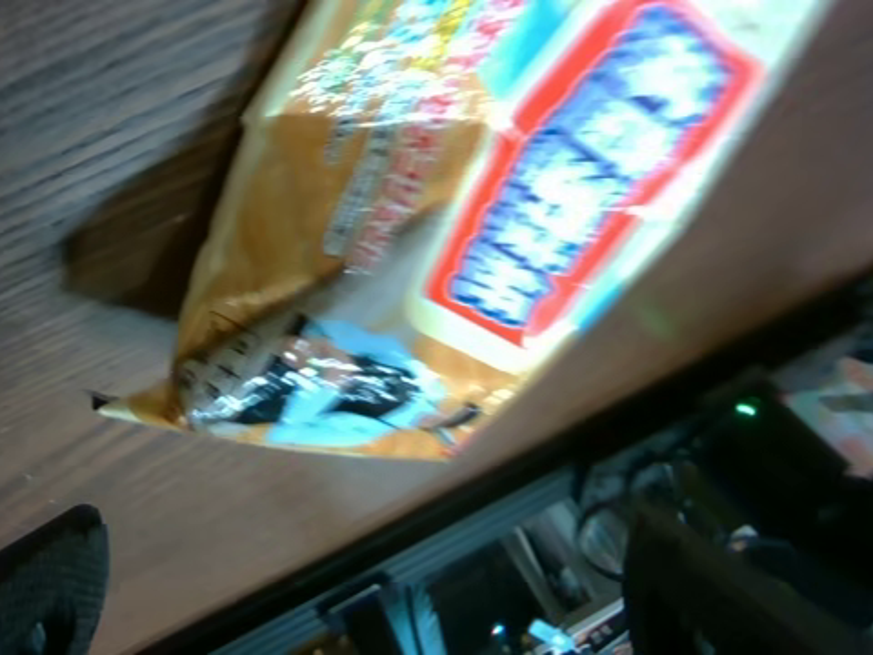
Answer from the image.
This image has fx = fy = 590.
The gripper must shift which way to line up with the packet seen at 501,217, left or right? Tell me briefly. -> I'd say right.
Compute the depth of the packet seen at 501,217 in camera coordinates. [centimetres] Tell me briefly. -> About 13.9 centimetres.
